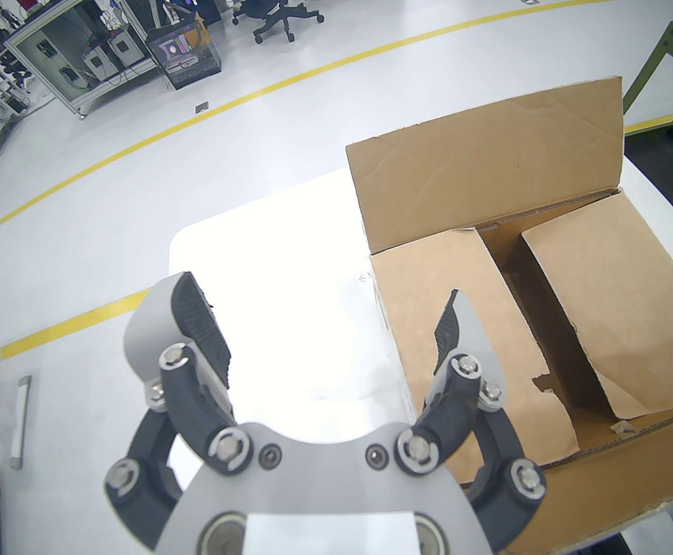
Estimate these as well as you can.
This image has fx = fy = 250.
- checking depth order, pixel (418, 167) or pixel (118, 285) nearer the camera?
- pixel (418, 167)
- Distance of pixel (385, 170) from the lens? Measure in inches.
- 10.4 inches
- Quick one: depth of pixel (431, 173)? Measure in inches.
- 10.5 inches
